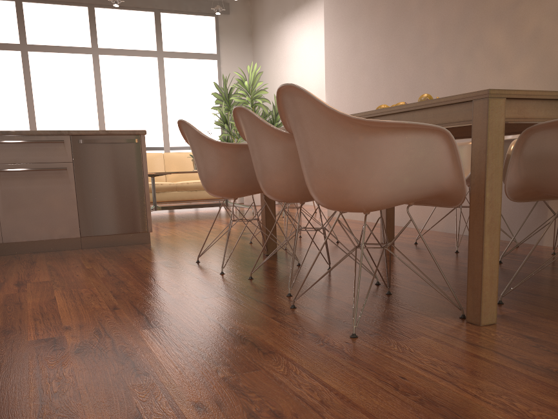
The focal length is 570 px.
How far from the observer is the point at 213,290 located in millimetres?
2747

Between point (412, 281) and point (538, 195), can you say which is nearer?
point (538, 195)

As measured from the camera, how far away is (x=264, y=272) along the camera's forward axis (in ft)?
10.5

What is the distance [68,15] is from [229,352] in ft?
28.3

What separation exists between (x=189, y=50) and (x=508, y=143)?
283 inches

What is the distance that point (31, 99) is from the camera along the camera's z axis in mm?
8958

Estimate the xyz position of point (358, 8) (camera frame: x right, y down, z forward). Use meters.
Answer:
(0.78, -1.95, 5.83)

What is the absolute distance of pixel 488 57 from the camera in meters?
4.27

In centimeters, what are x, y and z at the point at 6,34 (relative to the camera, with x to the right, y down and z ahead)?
(-401, -255, 880)

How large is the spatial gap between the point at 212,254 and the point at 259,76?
5.24m

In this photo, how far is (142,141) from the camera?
460 cm

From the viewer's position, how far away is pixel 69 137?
4.39 m

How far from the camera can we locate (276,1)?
30.5 feet

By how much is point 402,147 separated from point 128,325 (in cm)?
121

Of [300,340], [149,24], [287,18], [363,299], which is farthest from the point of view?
[149,24]

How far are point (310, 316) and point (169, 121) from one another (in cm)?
807

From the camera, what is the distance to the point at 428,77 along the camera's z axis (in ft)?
16.1

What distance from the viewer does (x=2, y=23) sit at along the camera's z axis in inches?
345

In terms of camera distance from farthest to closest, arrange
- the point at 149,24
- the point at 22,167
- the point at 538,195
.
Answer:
the point at 149,24 → the point at 22,167 → the point at 538,195

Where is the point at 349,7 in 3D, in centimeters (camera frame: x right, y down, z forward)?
(71, -200, 599)

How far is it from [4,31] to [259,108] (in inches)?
153

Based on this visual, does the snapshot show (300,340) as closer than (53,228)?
Yes

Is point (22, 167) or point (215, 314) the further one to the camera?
point (22, 167)
